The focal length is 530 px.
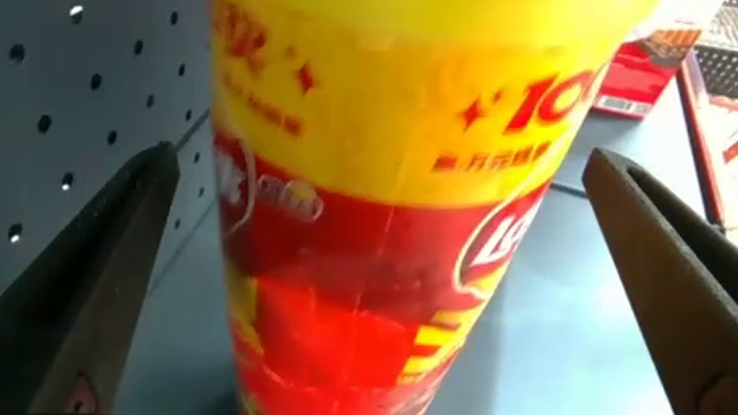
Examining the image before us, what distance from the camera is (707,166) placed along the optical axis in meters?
0.375

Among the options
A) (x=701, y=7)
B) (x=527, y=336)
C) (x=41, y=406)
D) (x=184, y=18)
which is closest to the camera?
(x=41, y=406)

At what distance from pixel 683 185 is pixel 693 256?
30.2 centimetres

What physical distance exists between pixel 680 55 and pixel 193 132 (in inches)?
12.65

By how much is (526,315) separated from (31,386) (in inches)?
9.40

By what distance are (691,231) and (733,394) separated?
2.9 centimetres

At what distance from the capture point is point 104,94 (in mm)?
176

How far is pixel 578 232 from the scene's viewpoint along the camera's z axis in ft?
1.024

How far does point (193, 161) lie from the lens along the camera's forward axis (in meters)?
0.255

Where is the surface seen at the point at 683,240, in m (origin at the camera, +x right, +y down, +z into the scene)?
(0.056, 0.006, 0.097)

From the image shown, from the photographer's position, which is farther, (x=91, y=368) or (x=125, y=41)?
(x=125, y=41)

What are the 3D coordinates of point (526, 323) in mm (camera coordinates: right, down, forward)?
(77, 57, 266)

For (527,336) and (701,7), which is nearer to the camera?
(527,336)

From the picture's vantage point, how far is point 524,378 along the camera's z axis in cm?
24.6

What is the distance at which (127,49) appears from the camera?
0.180 meters

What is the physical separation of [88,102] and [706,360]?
178 mm

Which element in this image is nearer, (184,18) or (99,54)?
(99,54)

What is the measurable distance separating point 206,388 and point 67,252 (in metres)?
0.157

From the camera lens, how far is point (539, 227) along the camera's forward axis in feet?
1.020

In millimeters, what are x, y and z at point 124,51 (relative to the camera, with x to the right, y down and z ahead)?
(-86, -55, 180)

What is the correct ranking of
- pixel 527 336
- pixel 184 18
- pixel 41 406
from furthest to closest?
1. pixel 527 336
2. pixel 184 18
3. pixel 41 406

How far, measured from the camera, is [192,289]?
0.254 meters

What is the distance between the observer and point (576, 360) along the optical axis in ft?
0.838
